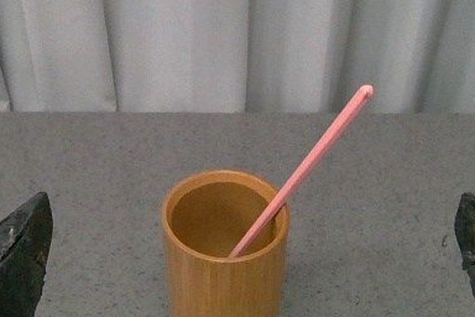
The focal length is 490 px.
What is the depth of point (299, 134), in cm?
60.6
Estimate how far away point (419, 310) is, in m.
0.395
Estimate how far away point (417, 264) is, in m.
0.433
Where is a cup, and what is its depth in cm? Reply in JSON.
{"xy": [223, 299], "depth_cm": 29.3}
